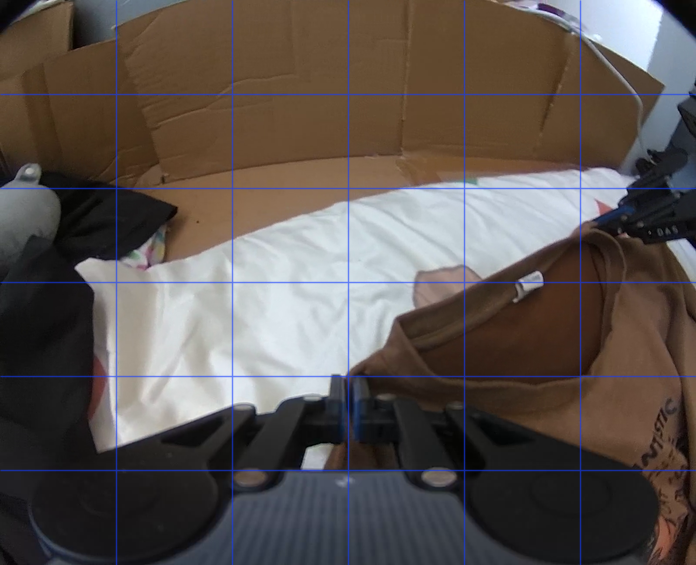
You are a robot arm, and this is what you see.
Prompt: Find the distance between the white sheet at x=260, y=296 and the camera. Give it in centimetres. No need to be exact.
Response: 22

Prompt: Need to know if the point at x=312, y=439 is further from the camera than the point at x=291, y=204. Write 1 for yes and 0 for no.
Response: 0

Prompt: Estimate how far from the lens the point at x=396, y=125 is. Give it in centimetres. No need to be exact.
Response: 33

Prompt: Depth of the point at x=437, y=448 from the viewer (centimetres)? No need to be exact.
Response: 7

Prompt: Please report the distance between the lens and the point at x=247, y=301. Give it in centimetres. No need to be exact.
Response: 22

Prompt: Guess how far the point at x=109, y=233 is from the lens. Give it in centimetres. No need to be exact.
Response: 22

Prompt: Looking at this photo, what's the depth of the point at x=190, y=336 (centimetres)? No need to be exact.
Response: 19

